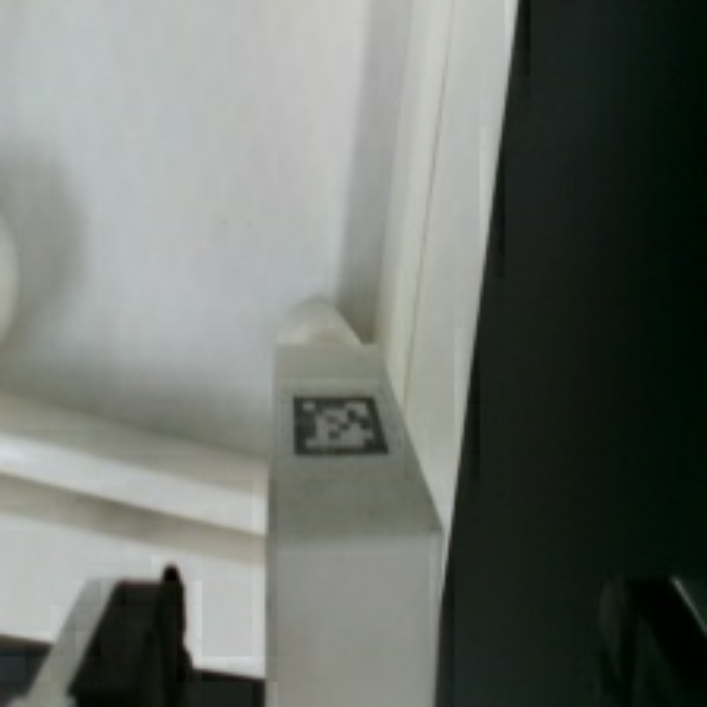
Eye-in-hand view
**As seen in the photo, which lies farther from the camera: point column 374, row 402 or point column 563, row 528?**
point column 563, row 528

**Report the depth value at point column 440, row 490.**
16.6 centimeters

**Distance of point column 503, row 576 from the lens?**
20.3 centimeters

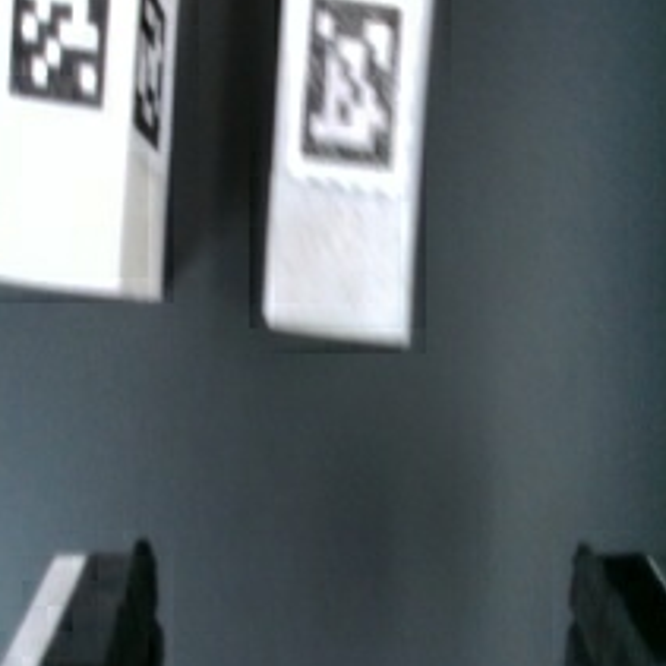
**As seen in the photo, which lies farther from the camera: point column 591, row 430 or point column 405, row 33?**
point column 591, row 430

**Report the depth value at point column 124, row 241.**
10.6 centimeters

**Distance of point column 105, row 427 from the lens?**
13.3 centimeters

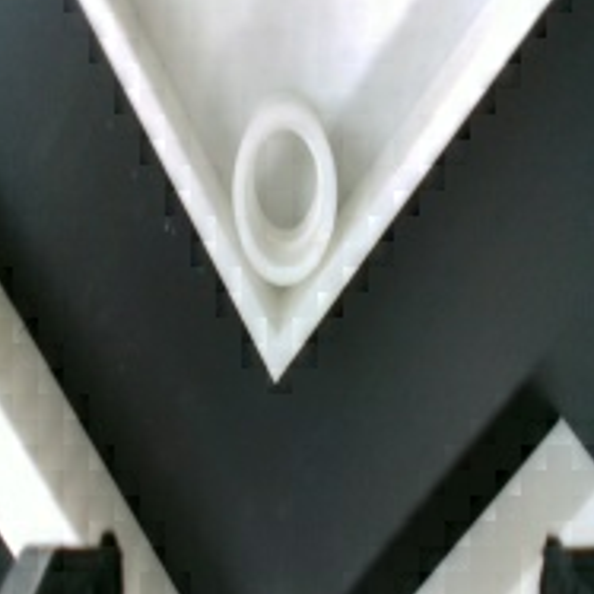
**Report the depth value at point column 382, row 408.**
20.0 centimeters

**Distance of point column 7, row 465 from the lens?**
16.9 centimeters

